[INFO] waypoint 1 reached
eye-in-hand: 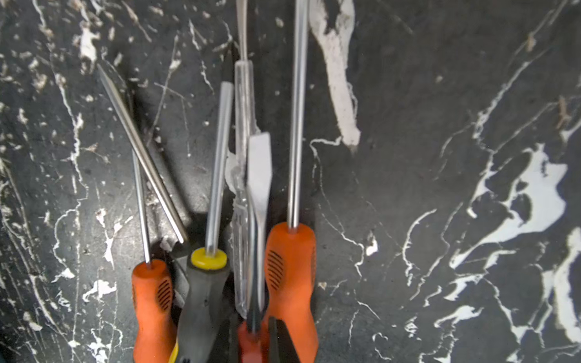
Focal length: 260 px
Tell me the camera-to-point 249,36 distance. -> Maybe 92 millimetres.
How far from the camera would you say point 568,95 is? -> Estimated at 110 millimetres.
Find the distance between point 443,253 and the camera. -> The camera is 134 millimetres from point 443,253.
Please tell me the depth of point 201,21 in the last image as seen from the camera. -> I'd estimate 88 millimetres.
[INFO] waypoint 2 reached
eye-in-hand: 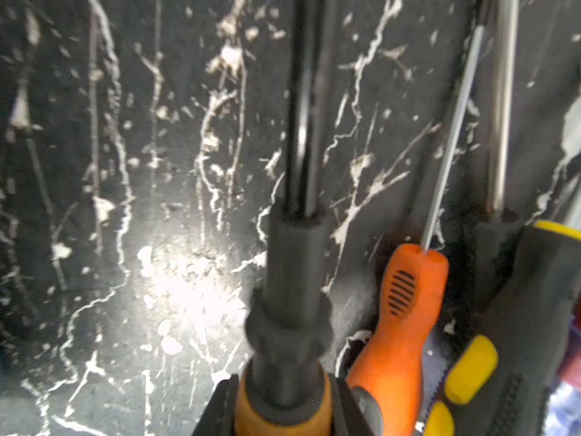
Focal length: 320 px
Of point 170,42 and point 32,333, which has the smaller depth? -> Point 170,42 is closest.
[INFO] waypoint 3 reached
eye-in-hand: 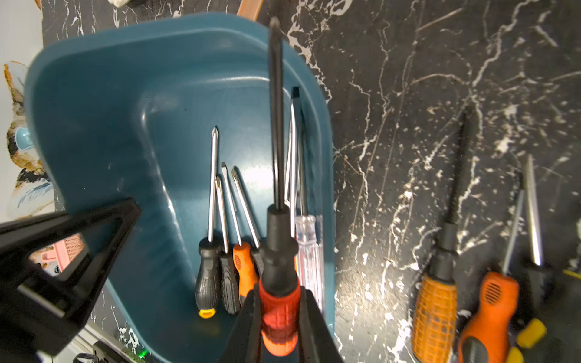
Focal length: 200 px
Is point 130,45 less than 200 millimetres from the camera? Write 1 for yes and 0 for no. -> 1
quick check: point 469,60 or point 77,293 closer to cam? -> I'd say point 77,293.
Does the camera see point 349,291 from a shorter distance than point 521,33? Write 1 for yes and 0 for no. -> 0
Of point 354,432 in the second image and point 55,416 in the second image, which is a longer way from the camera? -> It would be point 55,416 in the second image.
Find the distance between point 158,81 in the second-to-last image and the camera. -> Looks like 89 millimetres.
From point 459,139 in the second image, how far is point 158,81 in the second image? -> Best guess: 90 millimetres.
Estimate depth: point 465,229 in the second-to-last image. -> It's about 106 millimetres away.
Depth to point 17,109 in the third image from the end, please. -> The camera is 92 millimetres from point 17,109 in the third image from the end.
